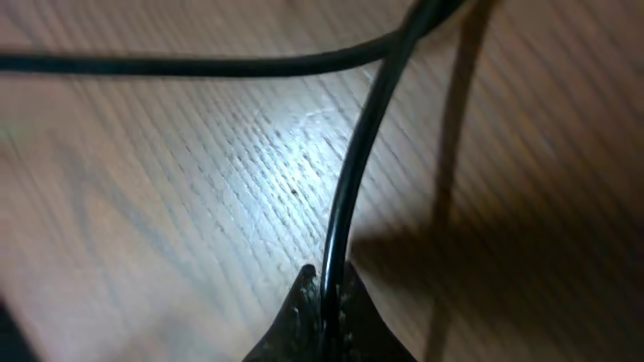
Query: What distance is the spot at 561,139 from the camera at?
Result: 0.074m from the camera.
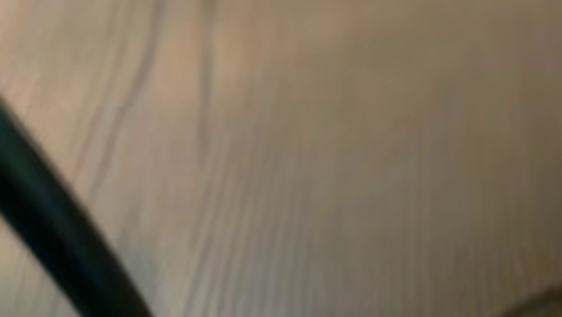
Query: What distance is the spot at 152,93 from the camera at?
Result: 0.414m from the camera.
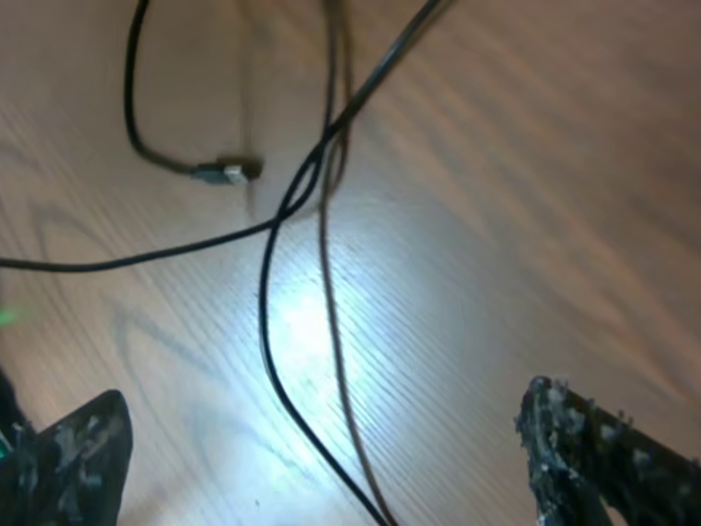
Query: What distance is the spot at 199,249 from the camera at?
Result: 0.305m from the camera.
